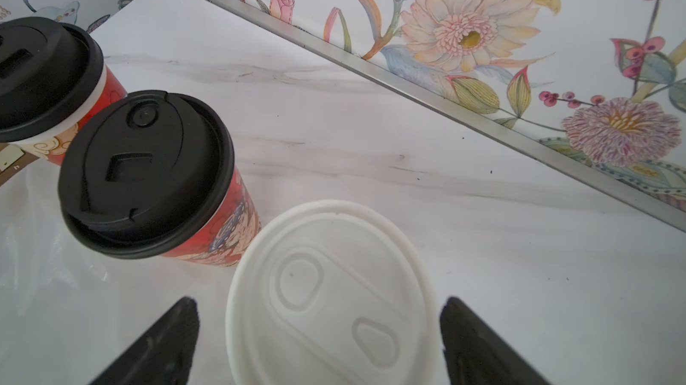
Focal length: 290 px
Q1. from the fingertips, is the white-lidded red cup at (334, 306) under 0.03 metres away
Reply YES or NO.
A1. YES

